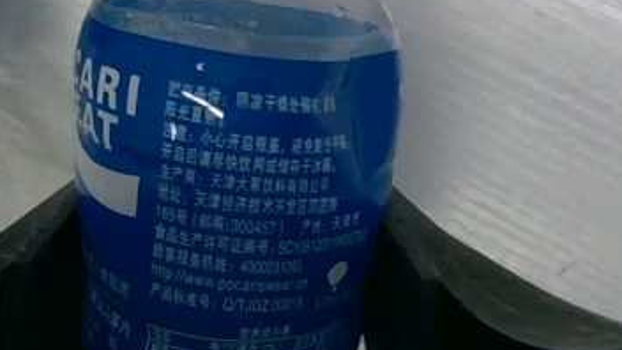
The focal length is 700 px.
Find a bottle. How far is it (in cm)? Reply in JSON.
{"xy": [237, 60], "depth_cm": 9.7}
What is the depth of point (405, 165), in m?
0.170
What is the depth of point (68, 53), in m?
0.173
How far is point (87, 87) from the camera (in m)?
0.108
